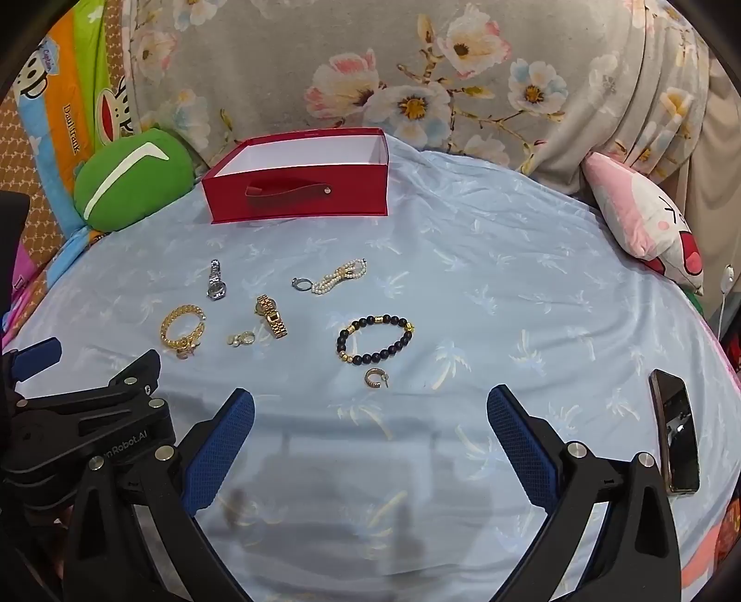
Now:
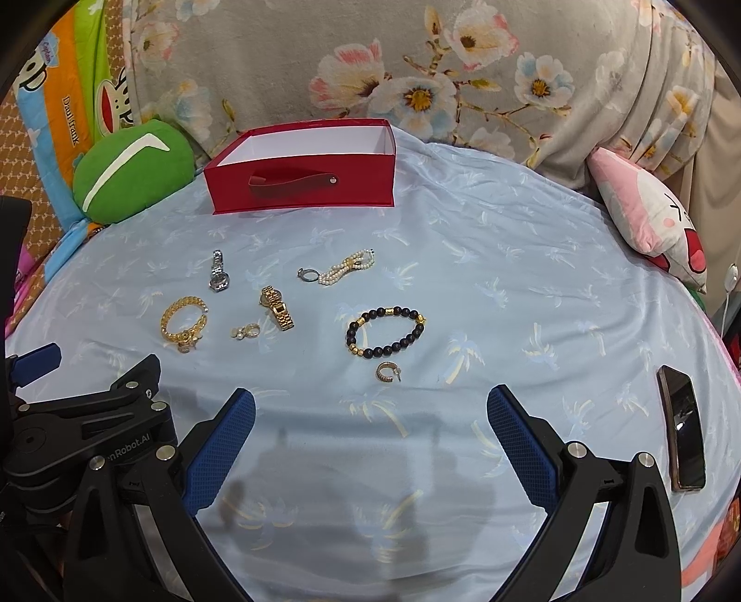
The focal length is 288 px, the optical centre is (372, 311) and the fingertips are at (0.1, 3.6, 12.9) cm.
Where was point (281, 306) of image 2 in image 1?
[275, 314]
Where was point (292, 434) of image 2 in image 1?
[287, 437]
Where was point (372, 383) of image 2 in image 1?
[360, 389]
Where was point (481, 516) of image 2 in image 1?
[465, 517]
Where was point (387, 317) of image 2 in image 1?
[377, 325]
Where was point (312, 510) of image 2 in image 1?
[302, 509]
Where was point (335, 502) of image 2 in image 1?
[326, 502]
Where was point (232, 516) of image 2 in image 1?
[231, 517]
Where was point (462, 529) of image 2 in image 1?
[446, 530]
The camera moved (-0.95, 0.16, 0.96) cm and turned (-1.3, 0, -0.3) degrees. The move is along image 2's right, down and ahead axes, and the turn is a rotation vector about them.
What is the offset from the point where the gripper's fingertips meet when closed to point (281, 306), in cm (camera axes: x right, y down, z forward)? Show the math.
In image 1: (275, 314)
Lens distortion: small
With the camera's turn undone = (275, 314) rotated by (1.3, 0, 0.3) degrees = (275, 307)
Disparity in x = 275 − 281 = -6 px, too small to triangulate
Depth ≈ 25.8 cm
Right of the camera ≈ -8.4 cm
Down from the camera ≈ -0.5 cm
From the fingertips = (right, down, depth) − fingertips = (-8.4, -0.5, 25.8) − (0.1, 3.6, 12.9) = (-8.5, -4.1, 12.9) cm
Between the fingers? no
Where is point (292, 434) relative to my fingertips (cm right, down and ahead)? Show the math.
In image 1: (287, 437)
Lens distortion: too large to triangulate
Depth ≈ 18.3 cm
Right of the camera ≈ -5.6 cm
Down from the camera ≈ 8.6 cm
From the fingertips = (right, down, depth) − fingertips = (-5.6, 8.6, 18.3) − (0.1, 3.6, 12.9) = (-5.7, 5.0, 5.4) cm
Between the fingers? no
